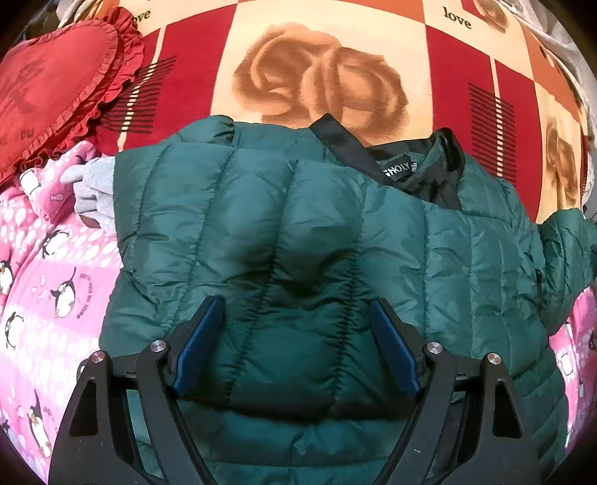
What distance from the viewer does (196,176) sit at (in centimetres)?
14.3

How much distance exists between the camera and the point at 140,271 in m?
0.11

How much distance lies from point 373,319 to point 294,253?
54 mm

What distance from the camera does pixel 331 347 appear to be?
10.6 cm

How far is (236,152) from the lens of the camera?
0.15 meters

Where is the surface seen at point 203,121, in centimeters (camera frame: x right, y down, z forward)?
(-8.2, -10.9, 17.0)

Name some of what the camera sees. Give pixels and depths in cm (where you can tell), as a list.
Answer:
- jacket [299, 231]: 12.9 cm
- penguin blanket [45, 284]
- rose blanket [321, 75]: 20.9 cm
- glove [91, 187]
- heart cushion [49, 86]

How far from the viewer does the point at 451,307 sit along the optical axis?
0.387 feet

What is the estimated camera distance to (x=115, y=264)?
169 millimetres

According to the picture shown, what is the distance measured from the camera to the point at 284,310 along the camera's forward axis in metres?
0.12

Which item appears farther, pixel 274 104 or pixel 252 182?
pixel 274 104

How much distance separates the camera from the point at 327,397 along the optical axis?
93 millimetres

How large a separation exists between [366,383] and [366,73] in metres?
0.29

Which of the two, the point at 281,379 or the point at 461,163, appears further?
the point at 461,163

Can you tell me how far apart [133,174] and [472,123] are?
1.288 ft

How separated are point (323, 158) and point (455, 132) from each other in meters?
0.20

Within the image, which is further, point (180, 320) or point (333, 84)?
point (333, 84)

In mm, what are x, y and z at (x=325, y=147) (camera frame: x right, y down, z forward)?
(27, -90, 199)
